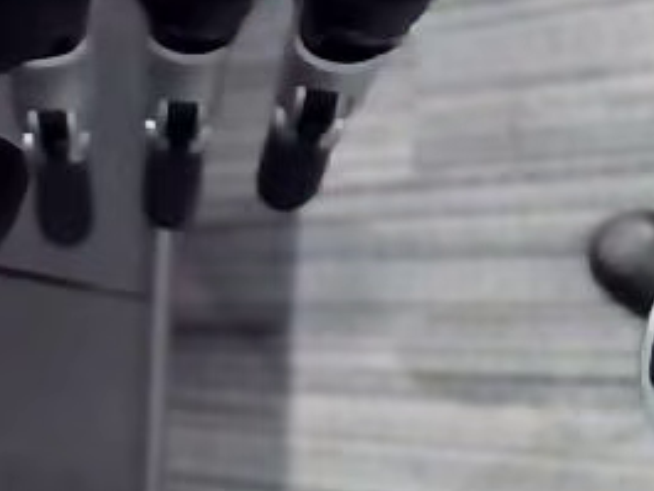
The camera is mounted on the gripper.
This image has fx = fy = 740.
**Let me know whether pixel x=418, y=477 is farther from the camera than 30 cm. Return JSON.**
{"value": true}

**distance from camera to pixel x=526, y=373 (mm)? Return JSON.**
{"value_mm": 578}

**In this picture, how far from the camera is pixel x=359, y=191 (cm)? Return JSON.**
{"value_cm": 62.0}

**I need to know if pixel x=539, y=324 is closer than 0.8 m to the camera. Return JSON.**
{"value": true}

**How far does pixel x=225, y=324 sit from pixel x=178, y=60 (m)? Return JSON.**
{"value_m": 0.535}

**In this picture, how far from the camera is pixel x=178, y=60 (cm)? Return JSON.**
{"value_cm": 12.1}

